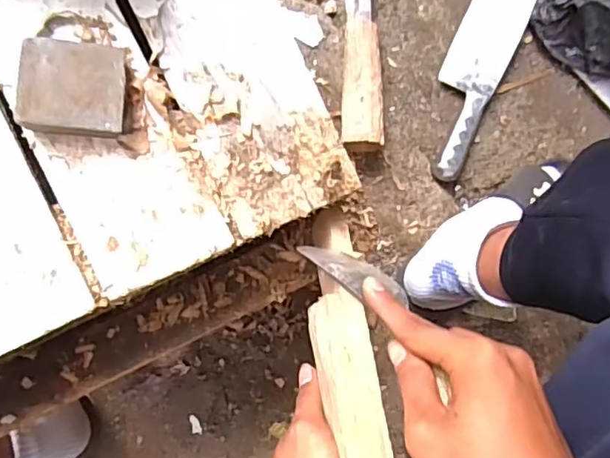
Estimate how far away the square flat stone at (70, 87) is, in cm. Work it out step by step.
Edges: (16, 87), (126, 87)
Real size ~ 6.4 cm
Size in the image = 126 - 16 = 110 px
Focal length ~ 580 px
Depth = focal length * real size / size in the image = 580 * 6.4 / 110 = 33.7 cm
